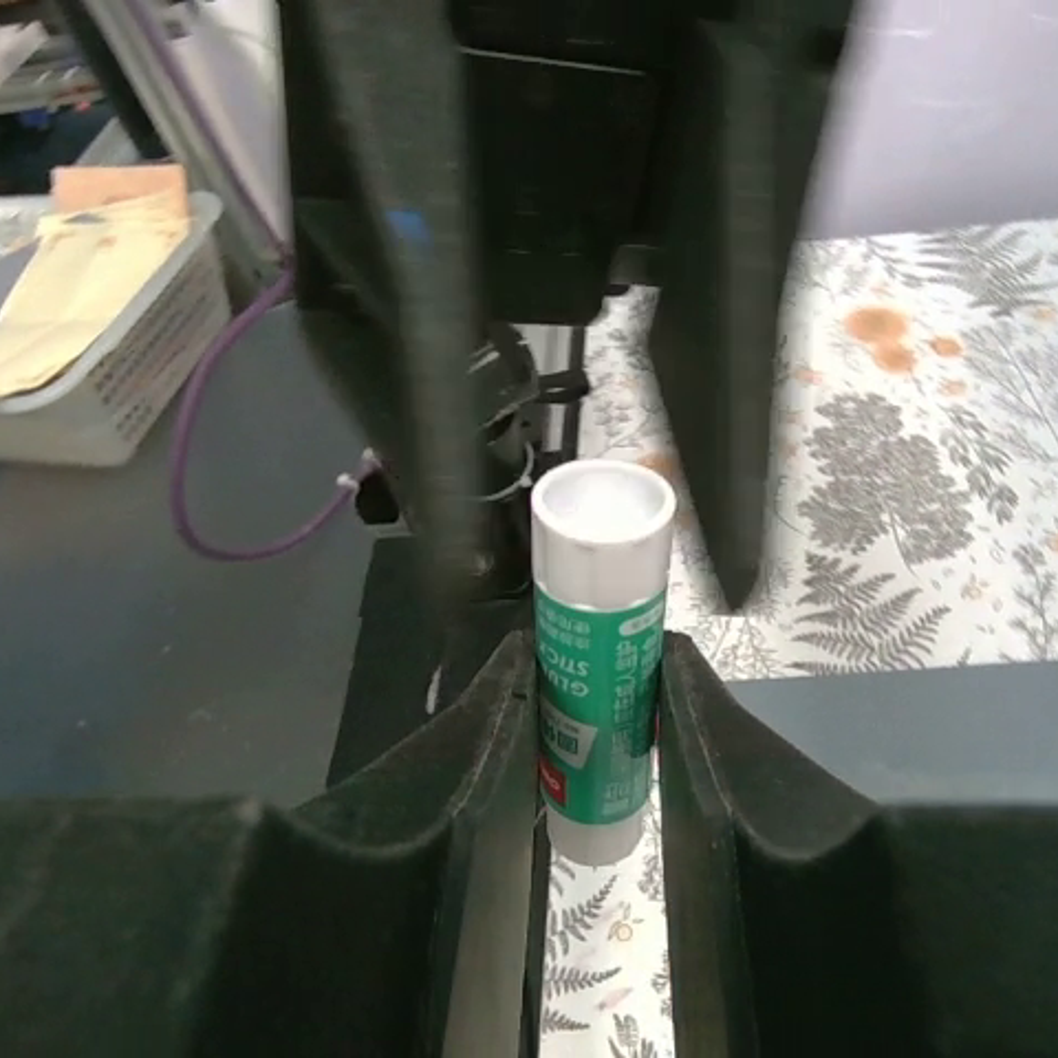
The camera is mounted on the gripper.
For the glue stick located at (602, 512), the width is 1.8 cm.
